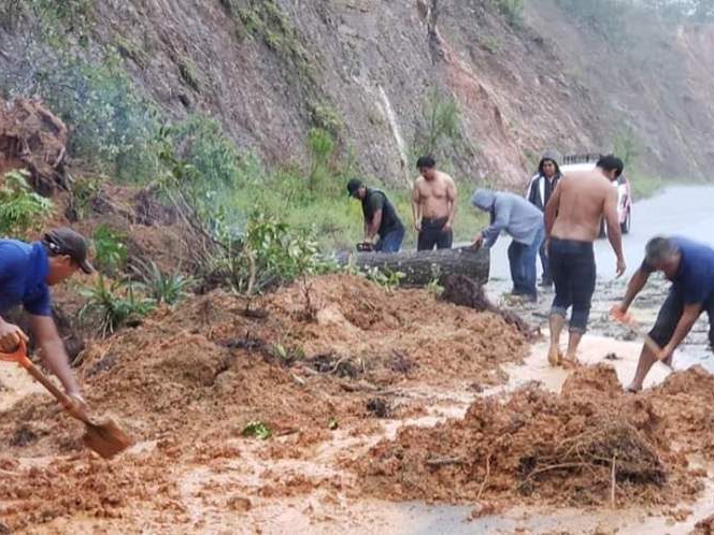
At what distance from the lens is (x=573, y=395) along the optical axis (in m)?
7.05

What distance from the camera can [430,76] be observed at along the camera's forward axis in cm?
3523

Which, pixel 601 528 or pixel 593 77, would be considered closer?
pixel 601 528

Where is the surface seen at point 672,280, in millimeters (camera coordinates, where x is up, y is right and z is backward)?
(-99, 2312, -8748)

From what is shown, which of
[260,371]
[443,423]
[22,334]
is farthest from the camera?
[260,371]

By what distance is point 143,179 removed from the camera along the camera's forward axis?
1608 cm

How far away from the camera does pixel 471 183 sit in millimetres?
31721

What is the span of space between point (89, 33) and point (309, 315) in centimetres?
983

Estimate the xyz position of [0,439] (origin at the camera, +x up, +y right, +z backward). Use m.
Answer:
(-1.04, -2.14, -7.31)

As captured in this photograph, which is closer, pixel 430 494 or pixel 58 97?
pixel 430 494

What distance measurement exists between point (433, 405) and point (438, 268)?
4592 millimetres

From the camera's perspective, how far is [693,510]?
19.5 feet

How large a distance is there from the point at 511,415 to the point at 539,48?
46.5 m

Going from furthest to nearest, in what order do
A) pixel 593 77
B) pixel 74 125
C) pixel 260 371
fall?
pixel 593 77 → pixel 74 125 → pixel 260 371

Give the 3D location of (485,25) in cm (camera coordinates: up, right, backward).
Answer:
(945, 501, -4681)

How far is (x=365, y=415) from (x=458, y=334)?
8.49ft

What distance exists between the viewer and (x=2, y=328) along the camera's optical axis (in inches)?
215

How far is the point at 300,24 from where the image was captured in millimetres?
26894

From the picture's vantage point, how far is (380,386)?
28.4 ft

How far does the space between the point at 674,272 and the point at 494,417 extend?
102 inches

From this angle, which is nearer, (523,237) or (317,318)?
(317,318)

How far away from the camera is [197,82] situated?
69.7 feet

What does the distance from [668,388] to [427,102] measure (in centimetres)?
2539
